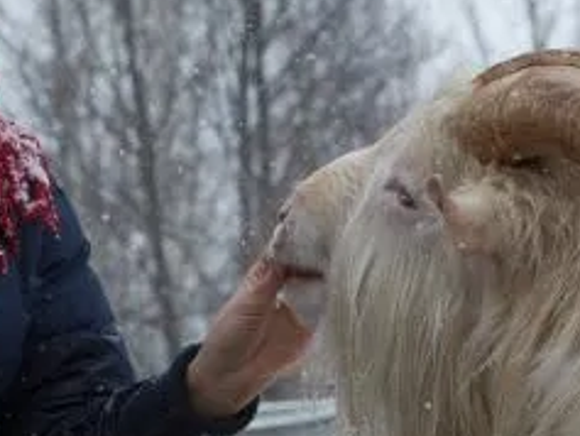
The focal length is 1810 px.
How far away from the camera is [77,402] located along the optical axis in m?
2.86

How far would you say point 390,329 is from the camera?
101 inches

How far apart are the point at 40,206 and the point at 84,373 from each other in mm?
276

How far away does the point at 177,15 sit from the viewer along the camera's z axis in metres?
18.9

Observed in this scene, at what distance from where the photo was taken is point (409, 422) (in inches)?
102

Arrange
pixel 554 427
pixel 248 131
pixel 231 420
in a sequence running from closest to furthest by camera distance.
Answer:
1. pixel 554 427
2. pixel 231 420
3. pixel 248 131

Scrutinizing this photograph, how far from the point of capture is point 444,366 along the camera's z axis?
2.53 m

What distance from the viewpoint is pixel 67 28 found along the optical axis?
18925 mm

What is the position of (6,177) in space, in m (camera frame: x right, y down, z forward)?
(-0.45, -0.06, 2.89)

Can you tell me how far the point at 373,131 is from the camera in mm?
17449

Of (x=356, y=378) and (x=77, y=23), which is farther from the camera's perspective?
(x=77, y=23)

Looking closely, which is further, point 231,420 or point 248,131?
point 248,131

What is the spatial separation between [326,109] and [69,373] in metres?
15.3

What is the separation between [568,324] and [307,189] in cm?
51

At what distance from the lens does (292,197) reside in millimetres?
2760

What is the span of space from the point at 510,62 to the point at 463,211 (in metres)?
0.22

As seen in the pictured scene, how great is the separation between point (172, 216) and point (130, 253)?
0.56 m

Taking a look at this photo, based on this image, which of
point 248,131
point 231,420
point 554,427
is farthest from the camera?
point 248,131

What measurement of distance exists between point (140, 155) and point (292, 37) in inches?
79.2

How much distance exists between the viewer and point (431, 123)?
8.72 feet

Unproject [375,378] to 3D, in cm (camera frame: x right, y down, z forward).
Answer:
(12, 23, 261)

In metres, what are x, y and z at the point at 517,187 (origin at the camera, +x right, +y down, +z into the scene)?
(0.31, -0.04, 2.50)

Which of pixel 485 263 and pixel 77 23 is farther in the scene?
pixel 77 23
